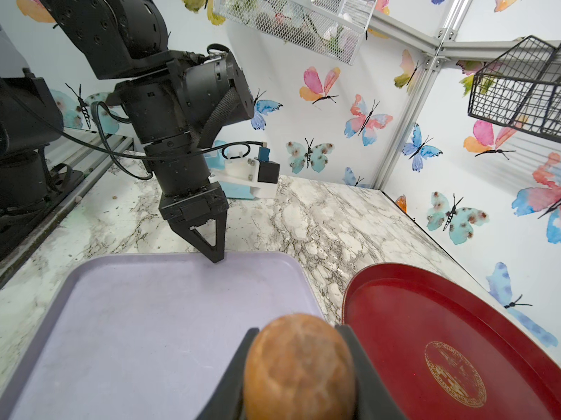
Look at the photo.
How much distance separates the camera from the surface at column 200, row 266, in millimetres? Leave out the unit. 321
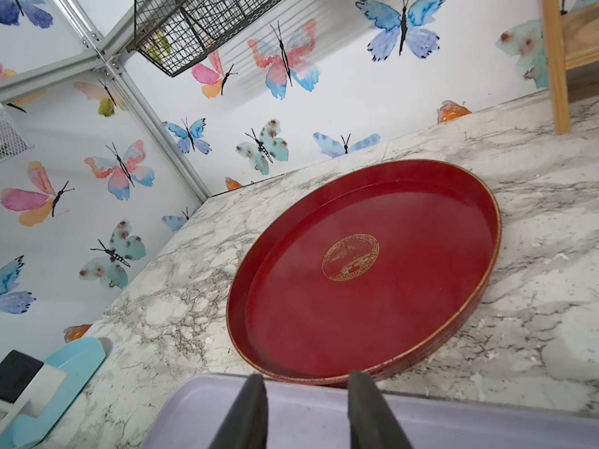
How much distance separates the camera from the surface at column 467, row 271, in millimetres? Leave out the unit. 255
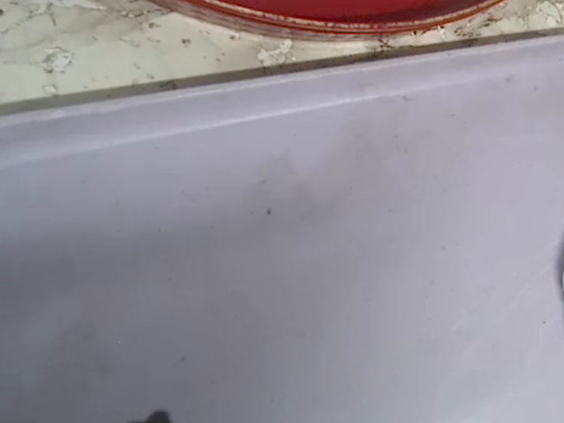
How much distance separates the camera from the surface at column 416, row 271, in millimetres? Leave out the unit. 204
